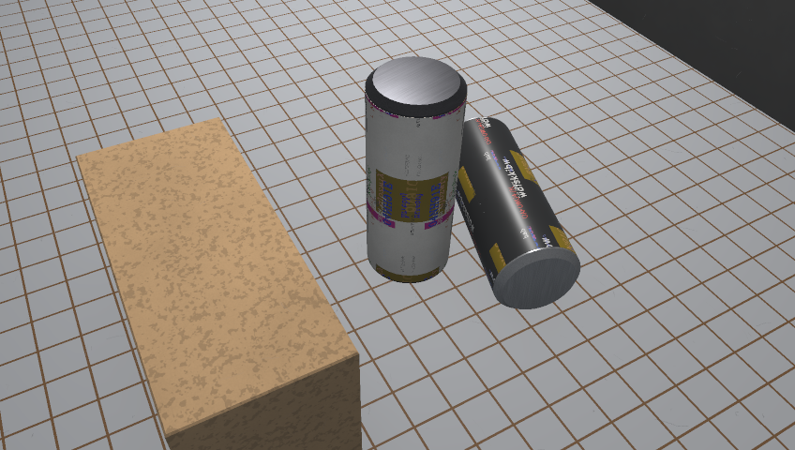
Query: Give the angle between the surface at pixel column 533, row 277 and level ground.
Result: ~90°
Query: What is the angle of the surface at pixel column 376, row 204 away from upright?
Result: ~0°
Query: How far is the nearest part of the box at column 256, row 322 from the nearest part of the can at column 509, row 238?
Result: ~10.9cm
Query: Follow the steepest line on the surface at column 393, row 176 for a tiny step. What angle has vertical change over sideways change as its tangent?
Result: ~90°
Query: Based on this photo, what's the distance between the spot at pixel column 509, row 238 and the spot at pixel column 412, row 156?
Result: ~8.1cm
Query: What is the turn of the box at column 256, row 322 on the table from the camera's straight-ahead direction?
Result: ~30°
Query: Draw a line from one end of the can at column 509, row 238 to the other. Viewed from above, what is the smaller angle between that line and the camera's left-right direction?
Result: ~78°
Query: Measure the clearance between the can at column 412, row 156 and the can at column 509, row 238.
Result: ~1.1cm
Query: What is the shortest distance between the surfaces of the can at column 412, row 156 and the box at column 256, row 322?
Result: ~6.3cm
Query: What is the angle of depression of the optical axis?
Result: ~45°
